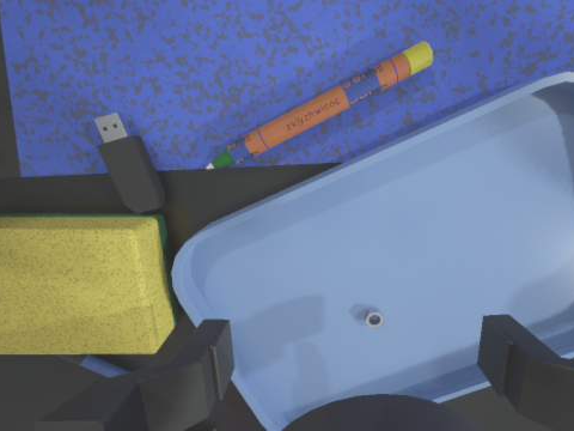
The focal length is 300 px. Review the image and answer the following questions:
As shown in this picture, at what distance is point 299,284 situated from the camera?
0.171 meters

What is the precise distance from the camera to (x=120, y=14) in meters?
0.146

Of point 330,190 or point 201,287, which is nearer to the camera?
point 330,190

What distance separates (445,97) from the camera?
13.8 cm

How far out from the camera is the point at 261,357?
0.189 metres

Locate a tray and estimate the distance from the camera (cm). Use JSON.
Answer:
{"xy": [431, 253], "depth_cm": 15.7}

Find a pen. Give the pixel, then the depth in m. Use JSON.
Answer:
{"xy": [327, 105], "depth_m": 0.136}

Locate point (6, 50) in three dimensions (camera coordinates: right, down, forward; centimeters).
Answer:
(-13.0, -7.8, 15.7)

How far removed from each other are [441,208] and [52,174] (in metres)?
0.208

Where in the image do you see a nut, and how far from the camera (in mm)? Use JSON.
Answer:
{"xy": [376, 321], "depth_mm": 170}

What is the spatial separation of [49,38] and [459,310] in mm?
255

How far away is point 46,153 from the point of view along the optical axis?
17.0 centimetres

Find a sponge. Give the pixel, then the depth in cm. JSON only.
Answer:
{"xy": [55, 284], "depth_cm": 15.6}

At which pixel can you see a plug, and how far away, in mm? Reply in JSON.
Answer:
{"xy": [129, 164], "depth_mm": 155}

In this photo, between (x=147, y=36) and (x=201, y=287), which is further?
(x=201, y=287)

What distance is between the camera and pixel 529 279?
15.5cm

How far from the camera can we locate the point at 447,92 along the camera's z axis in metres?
0.137

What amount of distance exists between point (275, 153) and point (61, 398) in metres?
0.219

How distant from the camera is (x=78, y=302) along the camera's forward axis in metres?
0.158

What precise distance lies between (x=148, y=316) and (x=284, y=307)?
0.229 ft

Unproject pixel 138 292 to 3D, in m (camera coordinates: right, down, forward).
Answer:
(-0.070, 0.037, 0.153)
